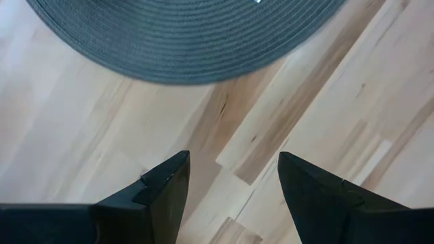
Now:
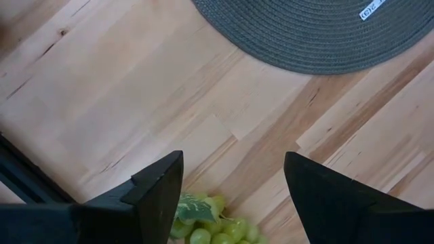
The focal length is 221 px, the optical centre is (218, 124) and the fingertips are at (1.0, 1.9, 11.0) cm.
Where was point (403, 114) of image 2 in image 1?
[346, 99]
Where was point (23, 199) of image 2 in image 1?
out of view
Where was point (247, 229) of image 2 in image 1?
out of view
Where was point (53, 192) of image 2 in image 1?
out of view
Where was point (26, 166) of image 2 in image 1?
out of view
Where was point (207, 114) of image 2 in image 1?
[114, 152]
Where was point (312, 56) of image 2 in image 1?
[209, 61]
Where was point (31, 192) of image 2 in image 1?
out of view
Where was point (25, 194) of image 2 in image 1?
out of view
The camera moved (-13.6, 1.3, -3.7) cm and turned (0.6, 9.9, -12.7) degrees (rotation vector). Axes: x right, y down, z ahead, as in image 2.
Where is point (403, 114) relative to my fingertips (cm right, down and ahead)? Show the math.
In image 1: (346, 99)
Lens distortion: small
Corrected for the turn = (346, 99) rotated by (-0.6, -9.9, 12.7) degrees = (301, 126)
Shift in x = 301 - 403 = -102 px
Pixels from centre = 301 - 218 = 83 px
Depth = (focal length * move right - pixels from centre * move ahead) / shift = (221 * (-13.6) - 83 * (-3.7)) / (-102) = (-3005.6 - (-307.1)) / (-102) = -2698.5 / (-102) = 26.5 cm
Right of the camera: about 22.5 cm
Down from the camera: about -1.1 cm
From the fingertips = (right, down, depth) - fingertips = (22.5, -1.1, 26.5) - (1.0, 1.9, 11.0) = (21.5, -3.0, 15.5) cm
Between the fingers? no
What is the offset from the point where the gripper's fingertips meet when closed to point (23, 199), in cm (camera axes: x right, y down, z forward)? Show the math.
In image 1: out of view, so can't triangulate
Depth: about 21.2 cm
Right of the camera: about -19.0 cm
Down from the camera: about 7.4 cm
From the fingertips = (right, down, depth) - fingertips = (-19.0, 7.4, 21.2) - (1.0, 1.9, 11.0) = (-20.0, 5.5, 10.2) cm
Between the fingers? no
